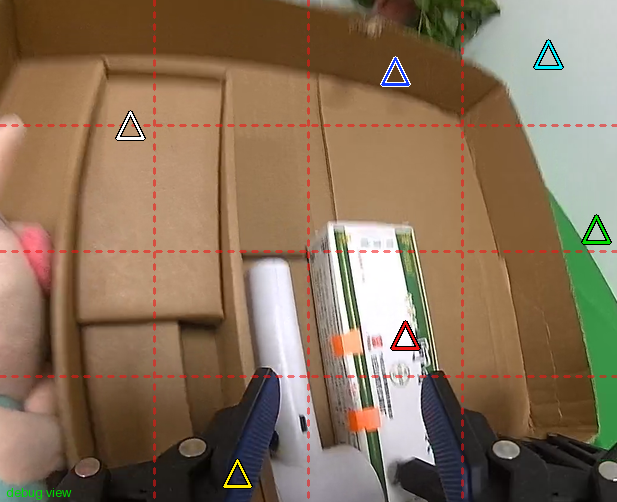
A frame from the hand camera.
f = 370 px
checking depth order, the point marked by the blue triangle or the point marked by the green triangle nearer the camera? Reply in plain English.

The point marked by the blue triangle, by the look of it.

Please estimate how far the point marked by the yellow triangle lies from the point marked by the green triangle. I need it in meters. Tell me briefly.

Best guess: 0.718 m.

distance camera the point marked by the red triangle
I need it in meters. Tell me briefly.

0.205 m.

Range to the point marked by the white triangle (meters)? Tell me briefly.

Looks like 0.167 m.

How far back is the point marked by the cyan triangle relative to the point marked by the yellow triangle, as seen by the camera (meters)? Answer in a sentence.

My estimate is 0.530 m.

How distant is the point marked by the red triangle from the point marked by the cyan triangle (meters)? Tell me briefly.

Best guess: 0.776 m.

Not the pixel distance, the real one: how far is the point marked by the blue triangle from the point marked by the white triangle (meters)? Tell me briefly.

Straight line: 0.232 m.

